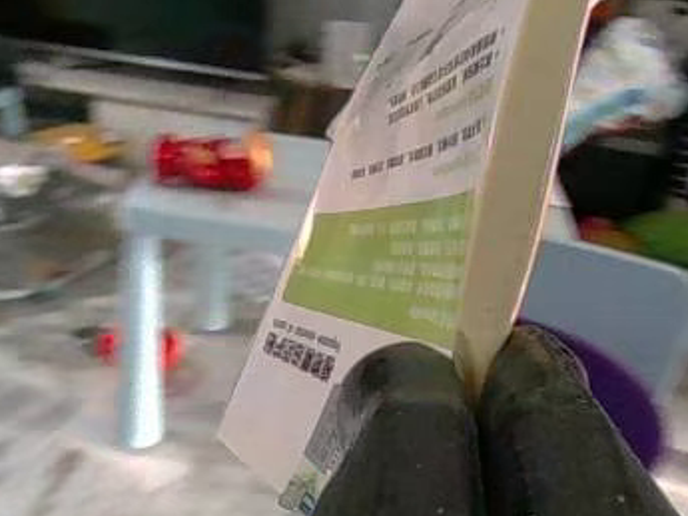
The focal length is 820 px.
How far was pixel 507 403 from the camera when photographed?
0.257ft

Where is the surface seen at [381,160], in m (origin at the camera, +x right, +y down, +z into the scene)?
(0.007, -0.018, 0.153)

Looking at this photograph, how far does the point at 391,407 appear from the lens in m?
0.074

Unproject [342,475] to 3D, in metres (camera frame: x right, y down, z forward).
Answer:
(0.000, 0.018, 0.068)

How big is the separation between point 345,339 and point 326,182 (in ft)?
0.166

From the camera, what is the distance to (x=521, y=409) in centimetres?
7.6

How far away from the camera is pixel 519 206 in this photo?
92mm

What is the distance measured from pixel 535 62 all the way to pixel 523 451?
0.046m

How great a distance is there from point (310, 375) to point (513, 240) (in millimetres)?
68

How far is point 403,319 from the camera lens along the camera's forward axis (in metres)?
0.115

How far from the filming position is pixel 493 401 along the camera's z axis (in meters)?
0.082

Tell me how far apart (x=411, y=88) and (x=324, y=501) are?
3.97 inches

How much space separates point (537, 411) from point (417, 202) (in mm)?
56

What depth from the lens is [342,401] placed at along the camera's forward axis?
97 mm

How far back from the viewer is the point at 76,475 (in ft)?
4.327

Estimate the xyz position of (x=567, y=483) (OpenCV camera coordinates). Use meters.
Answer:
(0.018, 0.018, 0.064)

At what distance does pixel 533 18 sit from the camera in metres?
0.092
